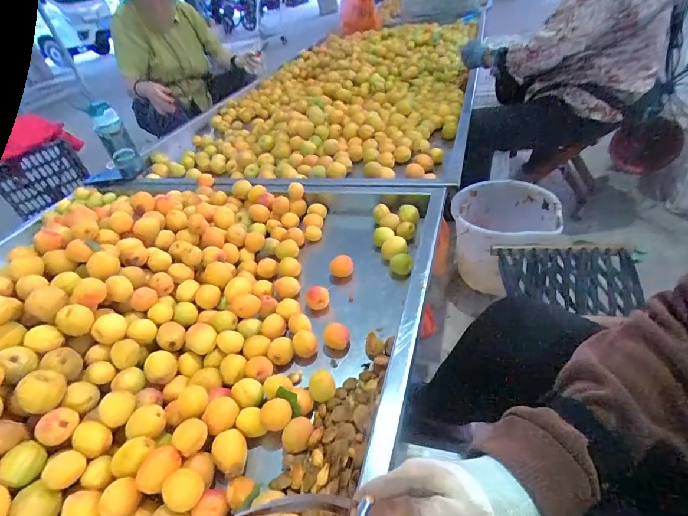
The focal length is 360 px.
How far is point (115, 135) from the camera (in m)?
1.013
